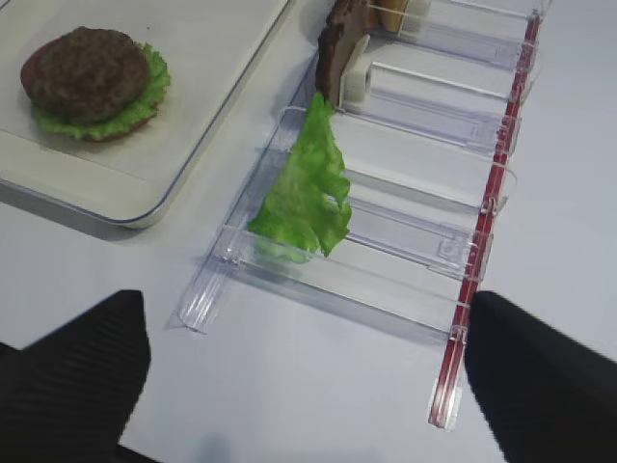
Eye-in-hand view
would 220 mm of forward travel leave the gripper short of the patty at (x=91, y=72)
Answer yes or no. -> Yes
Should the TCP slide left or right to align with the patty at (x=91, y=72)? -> Left
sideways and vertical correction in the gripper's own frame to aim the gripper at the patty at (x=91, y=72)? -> Left 172 mm and up 36 mm
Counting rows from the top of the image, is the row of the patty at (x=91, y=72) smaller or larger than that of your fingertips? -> Smaller
